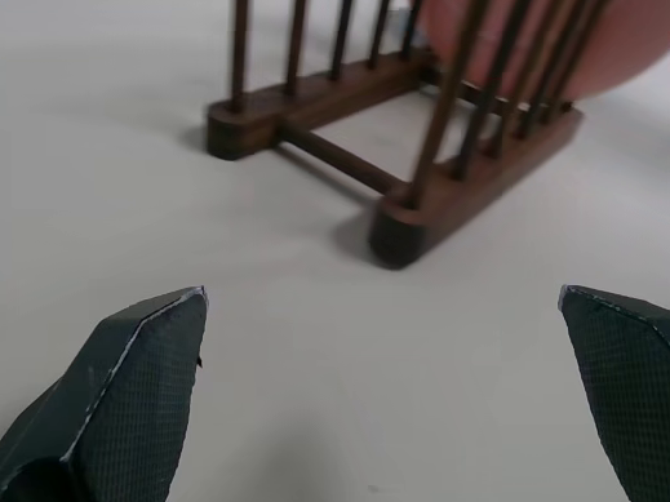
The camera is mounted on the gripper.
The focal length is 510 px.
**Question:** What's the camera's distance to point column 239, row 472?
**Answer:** 122 mm.

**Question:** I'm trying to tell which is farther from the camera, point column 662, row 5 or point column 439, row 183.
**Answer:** Point column 662, row 5.

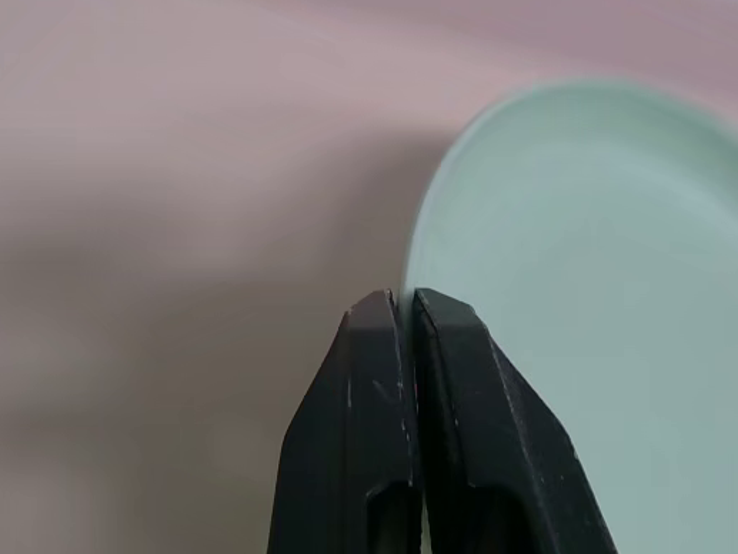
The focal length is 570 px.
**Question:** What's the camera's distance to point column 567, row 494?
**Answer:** 62 mm.

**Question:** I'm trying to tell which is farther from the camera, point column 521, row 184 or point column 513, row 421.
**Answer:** Point column 521, row 184.

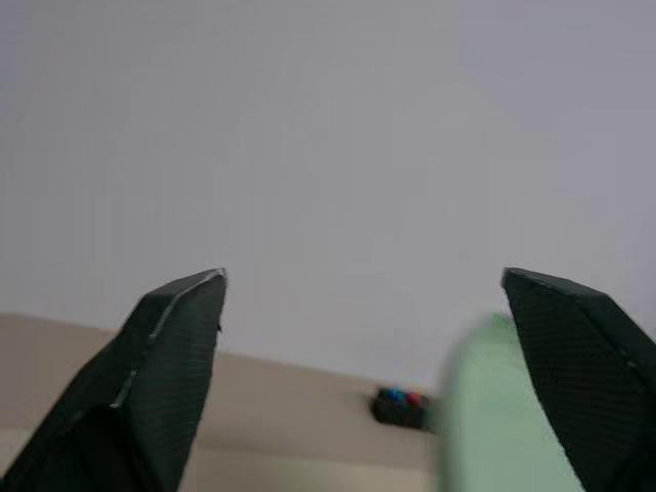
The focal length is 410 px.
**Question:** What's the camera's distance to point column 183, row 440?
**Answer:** 73 mm.

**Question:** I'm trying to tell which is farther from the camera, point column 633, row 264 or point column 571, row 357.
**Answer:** Point column 633, row 264.

